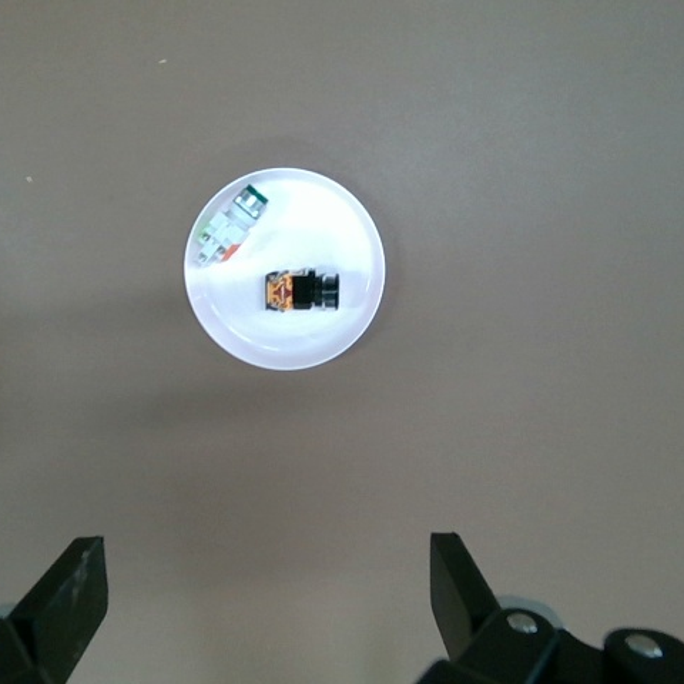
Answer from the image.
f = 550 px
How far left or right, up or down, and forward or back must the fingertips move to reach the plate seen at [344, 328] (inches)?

right 2, up 1, forward 14

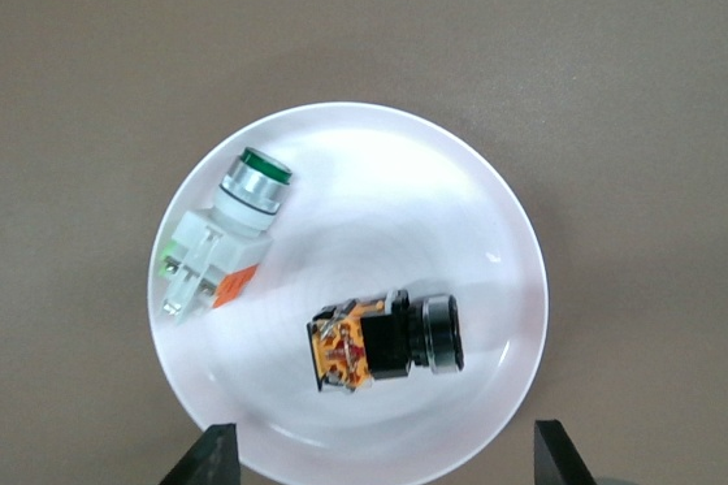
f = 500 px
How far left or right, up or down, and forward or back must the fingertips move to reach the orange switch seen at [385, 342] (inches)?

left 0, up 0, forward 2

